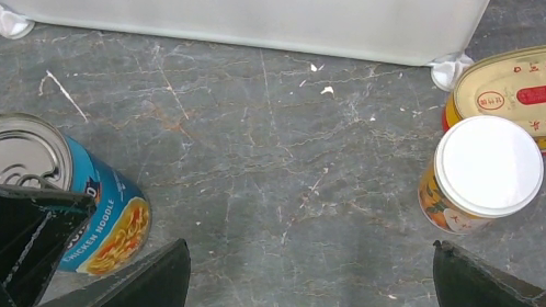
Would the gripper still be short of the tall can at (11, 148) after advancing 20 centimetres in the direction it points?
No.
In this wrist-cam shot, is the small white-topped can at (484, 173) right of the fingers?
Yes.
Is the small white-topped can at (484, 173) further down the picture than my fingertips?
No.
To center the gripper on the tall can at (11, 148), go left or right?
Left.
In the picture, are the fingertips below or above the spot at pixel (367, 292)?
Above.
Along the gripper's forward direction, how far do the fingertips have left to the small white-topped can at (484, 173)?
Approx. 10.1 centimetres.
